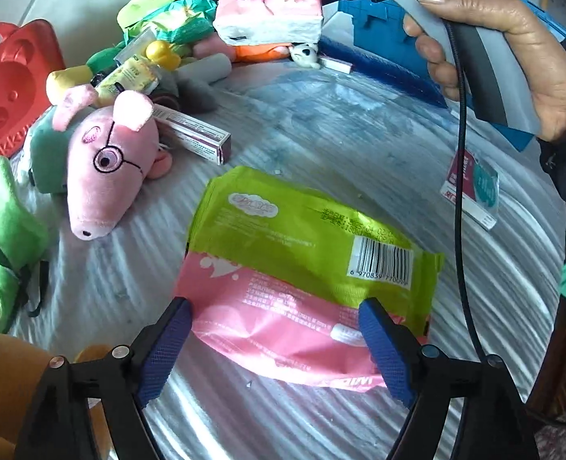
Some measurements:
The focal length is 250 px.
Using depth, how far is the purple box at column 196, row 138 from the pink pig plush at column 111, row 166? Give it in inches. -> 3.1
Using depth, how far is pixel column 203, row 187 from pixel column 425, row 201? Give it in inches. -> 8.1
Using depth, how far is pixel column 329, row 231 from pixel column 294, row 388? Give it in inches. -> 3.6
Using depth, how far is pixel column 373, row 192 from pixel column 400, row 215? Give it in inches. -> 1.2
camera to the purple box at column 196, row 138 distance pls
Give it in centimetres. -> 20.3
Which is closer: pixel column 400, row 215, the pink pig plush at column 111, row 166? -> pink pig plush at column 111, row 166
